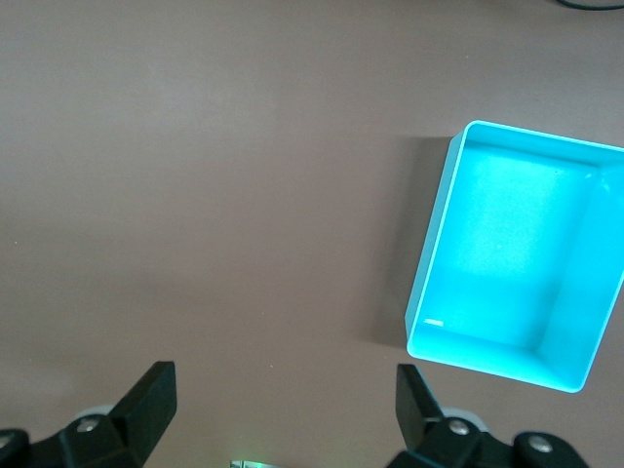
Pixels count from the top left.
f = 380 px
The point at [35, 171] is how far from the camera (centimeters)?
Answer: Close to 62.9 cm.
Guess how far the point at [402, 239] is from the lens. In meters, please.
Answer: The camera is 0.592 m from the point at [402, 239].
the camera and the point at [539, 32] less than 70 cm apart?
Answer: Yes
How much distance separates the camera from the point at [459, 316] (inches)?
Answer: It's 23.7 in away.
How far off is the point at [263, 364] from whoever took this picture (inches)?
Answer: 25.6 in or so.
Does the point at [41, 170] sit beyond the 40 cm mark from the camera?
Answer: Yes
